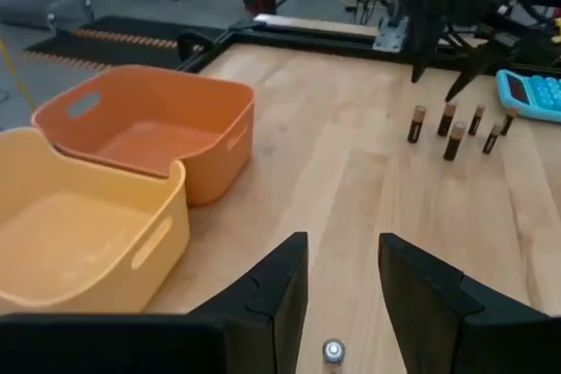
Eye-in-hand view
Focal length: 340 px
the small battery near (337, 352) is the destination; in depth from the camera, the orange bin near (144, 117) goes closer
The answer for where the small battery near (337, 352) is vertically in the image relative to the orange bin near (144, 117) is down.
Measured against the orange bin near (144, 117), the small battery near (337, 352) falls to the right in the image.
